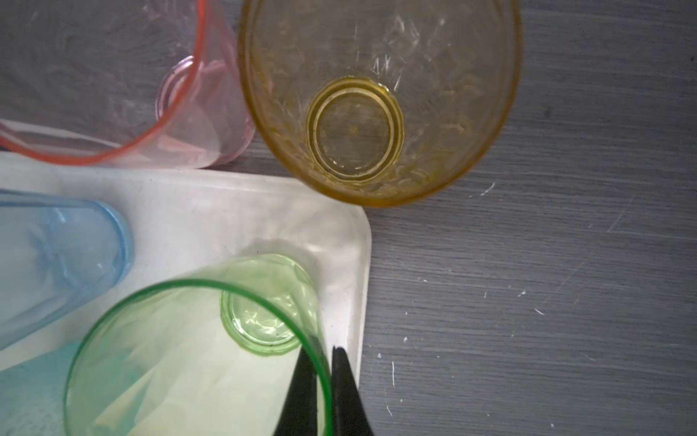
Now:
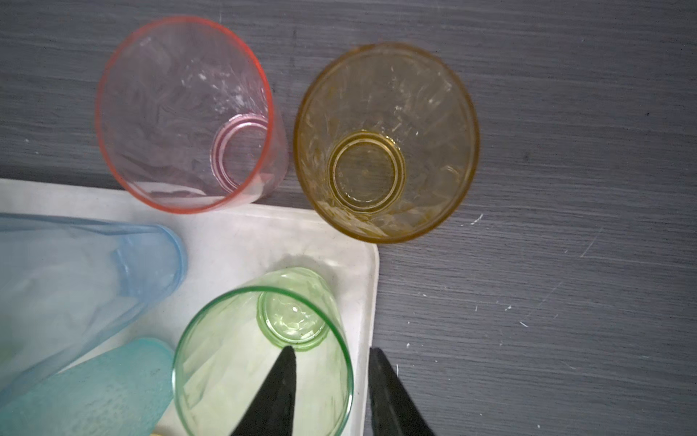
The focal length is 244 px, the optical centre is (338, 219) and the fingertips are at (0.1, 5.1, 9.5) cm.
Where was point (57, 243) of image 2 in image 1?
out of view
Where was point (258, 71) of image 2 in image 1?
out of view
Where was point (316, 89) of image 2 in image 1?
out of view
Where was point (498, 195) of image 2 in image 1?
[514, 159]
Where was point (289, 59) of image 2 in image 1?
out of view
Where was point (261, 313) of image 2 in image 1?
[227, 310]
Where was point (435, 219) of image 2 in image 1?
[446, 175]
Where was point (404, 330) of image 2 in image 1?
[401, 322]
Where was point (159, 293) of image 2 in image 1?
[94, 284]
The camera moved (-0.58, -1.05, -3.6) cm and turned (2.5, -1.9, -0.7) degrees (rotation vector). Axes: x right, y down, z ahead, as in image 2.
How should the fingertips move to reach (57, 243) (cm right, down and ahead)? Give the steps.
Same point in image 1: out of view, so can't triangulate
Depth ≈ 11.7 cm
Right of the camera = (x − centre x) × depth ÷ focal length = (57 − 338) × 11.7 ÷ 244 = -13.5 cm
Down from the camera = (y − centre y) × depth ÷ focal length = (243 − 219) × 11.7 ÷ 244 = 1.2 cm
Offset = (right, down, depth) − fingertips = (-13.5, 1.2, 11.7) − (0.1, 5.1, 9.5) = (-13.6, -3.9, 2.2) cm
Would the fingertips close on that exact spot? no
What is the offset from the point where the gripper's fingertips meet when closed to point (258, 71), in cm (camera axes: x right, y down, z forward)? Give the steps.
Same point in image 1: out of view, so can't triangulate
Depth ≈ 11.3 cm
Right of the camera ≈ -3.7 cm
Down from the camera ≈ -6.4 cm
Offset = (right, down, depth) − fingertips = (-3.7, -6.4, 11.3) − (0.1, 5.1, 9.5) = (-3.8, -11.5, 1.8) cm
Would the fingertips close on that exact spot? no
